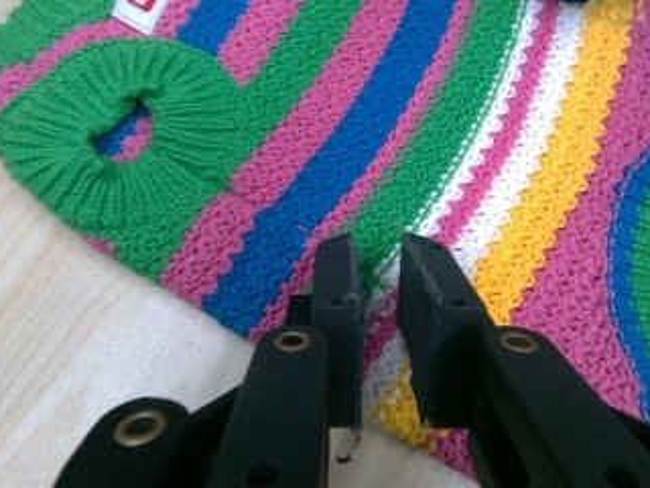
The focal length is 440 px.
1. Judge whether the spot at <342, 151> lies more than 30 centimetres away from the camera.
no
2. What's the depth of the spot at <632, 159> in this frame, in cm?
about 12.0 centimetres
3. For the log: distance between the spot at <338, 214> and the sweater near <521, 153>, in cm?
about 5.5 centimetres
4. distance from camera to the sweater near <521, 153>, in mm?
about 123 millimetres
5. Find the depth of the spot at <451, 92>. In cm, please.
about 12.9 centimetres
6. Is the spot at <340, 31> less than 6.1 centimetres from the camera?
no
